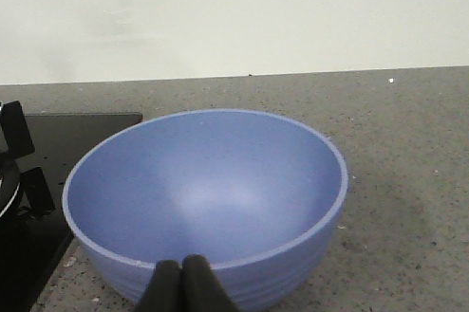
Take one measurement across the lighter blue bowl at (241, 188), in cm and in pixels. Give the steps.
Physical size ≈ 13.5 cm
Edge pixels: (64, 191), (335, 222)
Size in the image = √((335 - 64)² + (222 - 191)²) = 273 px
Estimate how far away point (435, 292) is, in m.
0.252
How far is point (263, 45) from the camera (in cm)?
53.8
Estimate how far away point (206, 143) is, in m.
0.315
